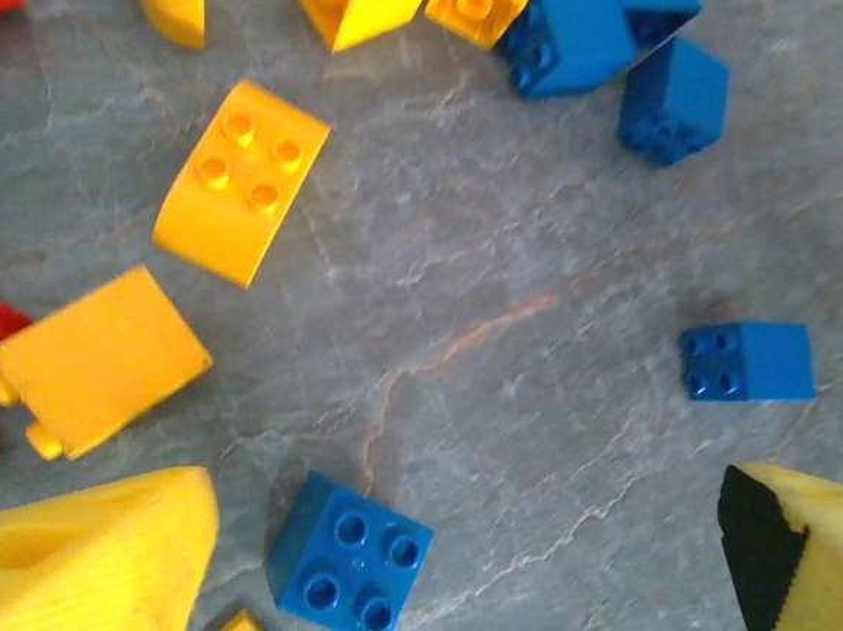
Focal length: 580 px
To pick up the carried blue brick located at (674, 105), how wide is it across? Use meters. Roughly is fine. 0.04
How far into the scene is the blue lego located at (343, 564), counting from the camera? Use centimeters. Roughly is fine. 15
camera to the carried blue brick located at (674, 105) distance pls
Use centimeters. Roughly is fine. 24
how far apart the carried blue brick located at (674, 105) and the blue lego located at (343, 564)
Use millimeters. 208
